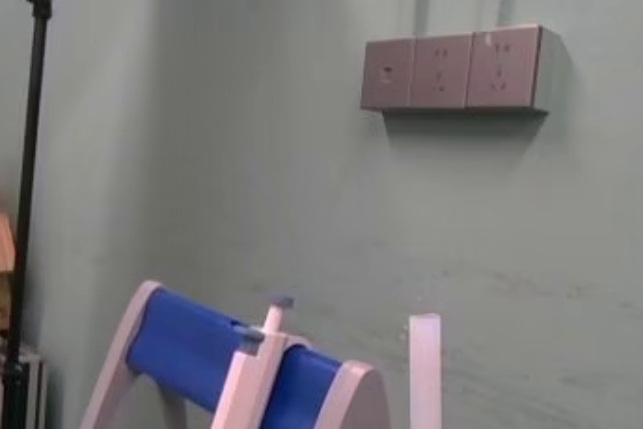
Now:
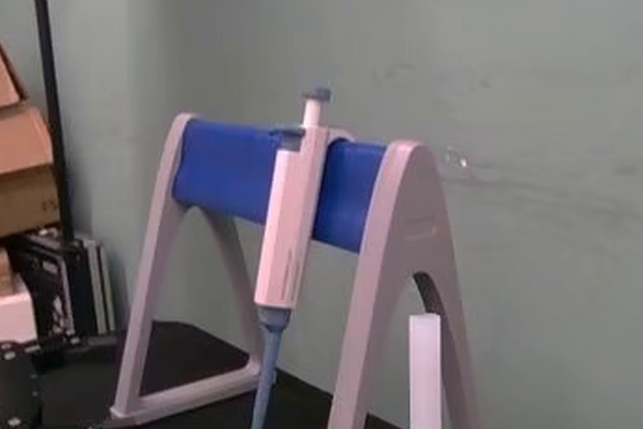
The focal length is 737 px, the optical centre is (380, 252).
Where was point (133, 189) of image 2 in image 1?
[88, 311]
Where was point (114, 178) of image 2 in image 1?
[71, 296]
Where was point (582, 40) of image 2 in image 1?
[540, 251]
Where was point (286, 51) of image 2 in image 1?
[260, 208]
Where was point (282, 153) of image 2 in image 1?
[239, 355]
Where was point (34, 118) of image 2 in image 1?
[2, 225]
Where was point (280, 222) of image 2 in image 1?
[227, 424]
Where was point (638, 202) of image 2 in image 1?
[580, 413]
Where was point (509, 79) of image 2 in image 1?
[469, 274]
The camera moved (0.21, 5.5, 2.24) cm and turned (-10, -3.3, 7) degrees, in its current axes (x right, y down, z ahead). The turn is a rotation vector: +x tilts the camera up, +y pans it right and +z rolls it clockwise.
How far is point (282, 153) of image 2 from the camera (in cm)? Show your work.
In image 1: (239, 355)
Lens distortion: small
Without the rotation = (239, 355) rotated by (10, 3.3, -7) degrees = (289, 239)
Shift in y = 239 − 153 = 86 px
Pixels from centre = 239 − 252 = -13 px
Depth = (focal length × move down − pixels from centre × move ahead) ÷ shift = (737 × 5.5 − (-13) × 2.24) ÷ 86 = (4053.5 − (-29.12)) ÷ 86 = 4082.62 ÷ 86 = 47.5 cm
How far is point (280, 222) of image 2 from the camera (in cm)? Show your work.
In image 1: (227, 424)
Lens distortion: small
Without the rotation = (227, 424) rotated by (10, 3.3, -7) degrees = (288, 306)
Shift in y = 306 − 222 = 84 px
Pixels from centre = 306 − 252 = 54 px
Depth = (focal length × move down − pixels from centre × move ahead) ÷ shift = (737 × 5.5 − 54 × 2.24) ÷ 84 = (4053.5 − 120.96) ÷ 84 = 3932.54 ÷ 84 = 46.8 cm
